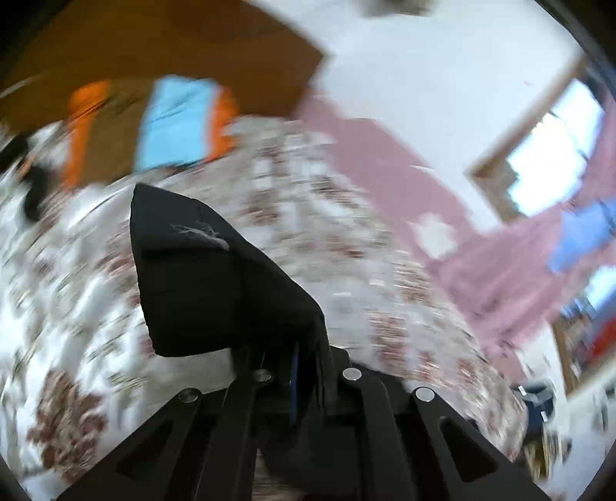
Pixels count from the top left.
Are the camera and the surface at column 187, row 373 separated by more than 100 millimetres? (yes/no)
Yes.
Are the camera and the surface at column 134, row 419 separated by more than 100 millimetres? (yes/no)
Yes.
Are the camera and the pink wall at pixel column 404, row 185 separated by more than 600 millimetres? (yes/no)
Yes.
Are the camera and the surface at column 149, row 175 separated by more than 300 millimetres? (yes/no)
Yes.
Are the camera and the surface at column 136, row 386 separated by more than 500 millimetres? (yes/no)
No.
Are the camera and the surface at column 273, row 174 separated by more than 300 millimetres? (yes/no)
Yes.
